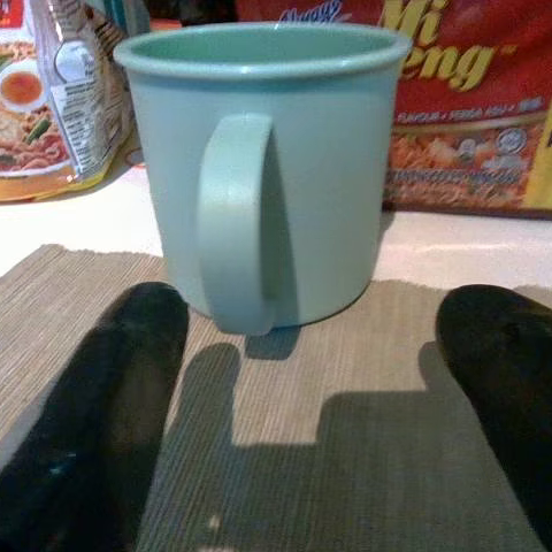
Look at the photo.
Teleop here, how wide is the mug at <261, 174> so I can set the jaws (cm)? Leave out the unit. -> 7
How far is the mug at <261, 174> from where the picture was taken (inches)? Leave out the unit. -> 4
